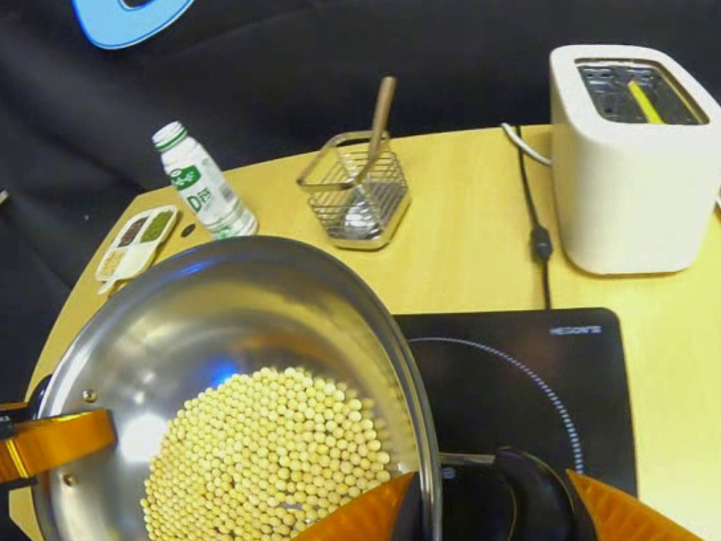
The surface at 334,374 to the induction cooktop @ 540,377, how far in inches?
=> Approximately 5.3 inches.
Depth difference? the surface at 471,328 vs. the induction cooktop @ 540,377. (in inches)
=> Approximately 1.9 inches.
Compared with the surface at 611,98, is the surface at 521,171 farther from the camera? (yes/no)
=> yes
